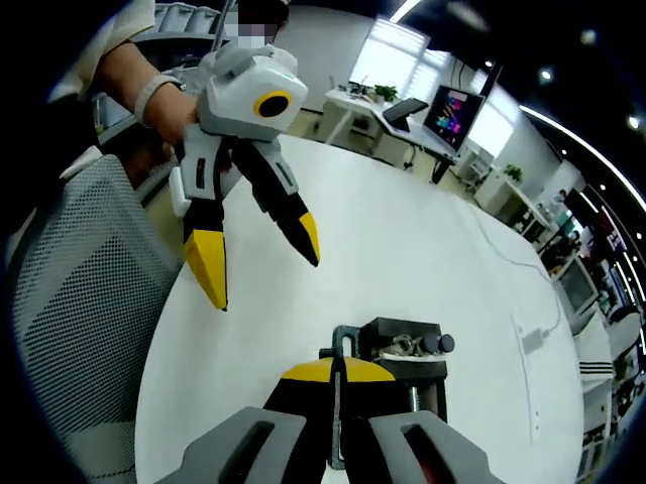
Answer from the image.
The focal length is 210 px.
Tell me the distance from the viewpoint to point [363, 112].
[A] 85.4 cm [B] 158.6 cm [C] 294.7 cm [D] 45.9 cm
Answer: [B] 158.6 cm
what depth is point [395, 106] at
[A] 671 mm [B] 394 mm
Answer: [A] 671 mm
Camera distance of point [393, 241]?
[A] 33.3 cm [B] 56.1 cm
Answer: [A] 33.3 cm
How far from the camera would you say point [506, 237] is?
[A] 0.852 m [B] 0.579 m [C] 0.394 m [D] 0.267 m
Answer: [B] 0.579 m
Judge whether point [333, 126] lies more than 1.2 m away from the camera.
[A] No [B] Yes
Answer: [B] Yes
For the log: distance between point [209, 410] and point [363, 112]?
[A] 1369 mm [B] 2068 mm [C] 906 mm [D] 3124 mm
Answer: [B] 2068 mm
